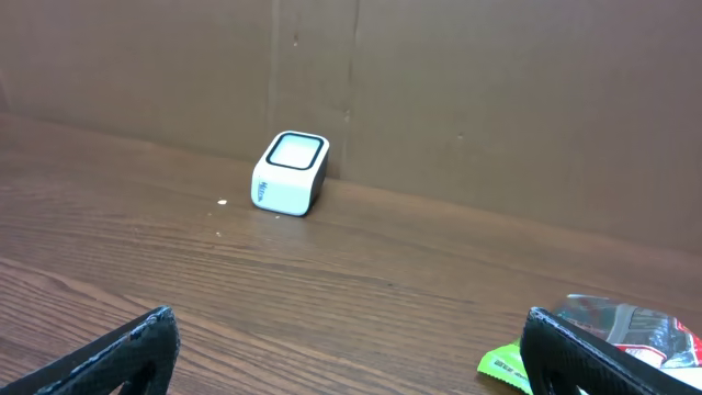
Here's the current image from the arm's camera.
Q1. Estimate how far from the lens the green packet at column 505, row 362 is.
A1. 290mm

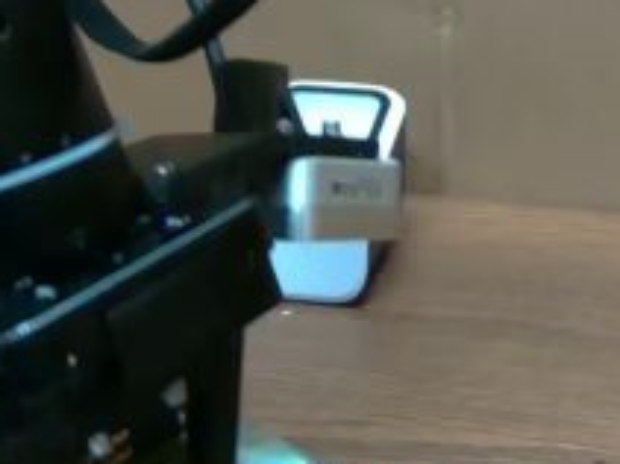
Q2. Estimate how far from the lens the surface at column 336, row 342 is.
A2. 491mm

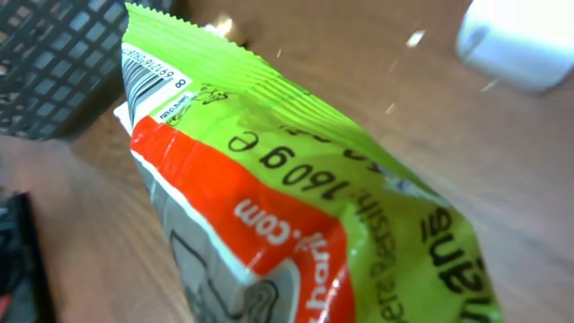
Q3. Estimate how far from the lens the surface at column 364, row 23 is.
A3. 356mm

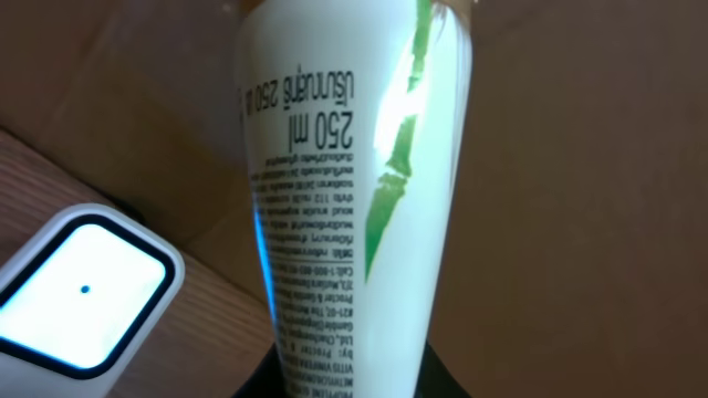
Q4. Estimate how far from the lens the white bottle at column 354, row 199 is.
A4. 56mm

